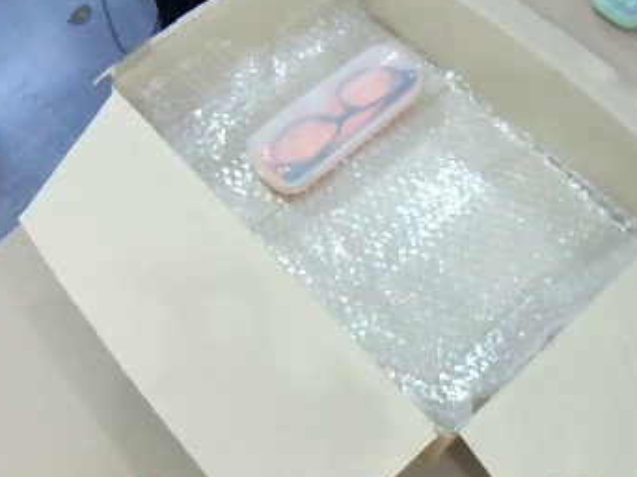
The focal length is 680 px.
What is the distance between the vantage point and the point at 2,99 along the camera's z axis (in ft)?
6.02

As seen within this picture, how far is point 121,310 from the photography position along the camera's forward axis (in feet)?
1.49

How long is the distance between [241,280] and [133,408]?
5.83 inches

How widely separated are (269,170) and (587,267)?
25.9 centimetres

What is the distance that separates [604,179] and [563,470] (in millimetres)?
247

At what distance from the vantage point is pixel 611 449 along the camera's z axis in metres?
0.38

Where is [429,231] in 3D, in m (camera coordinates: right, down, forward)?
(0.086, -0.006, 0.519)

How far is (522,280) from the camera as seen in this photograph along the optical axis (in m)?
0.49

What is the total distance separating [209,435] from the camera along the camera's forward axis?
413 millimetres

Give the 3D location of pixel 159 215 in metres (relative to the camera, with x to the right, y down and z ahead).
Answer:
(-0.110, -0.017, 0.459)

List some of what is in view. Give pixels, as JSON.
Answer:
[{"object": "matching pale pink glasses case", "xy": [336, 120]}]

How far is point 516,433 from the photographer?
0.36 metres

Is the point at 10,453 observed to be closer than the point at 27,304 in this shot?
Yes

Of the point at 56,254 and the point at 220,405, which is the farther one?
the point at 56,254

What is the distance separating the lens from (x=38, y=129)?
5.798 feet

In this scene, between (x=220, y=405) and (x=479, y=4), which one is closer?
(x=220, y=405)

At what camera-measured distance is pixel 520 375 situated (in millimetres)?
365

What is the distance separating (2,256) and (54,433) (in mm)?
171
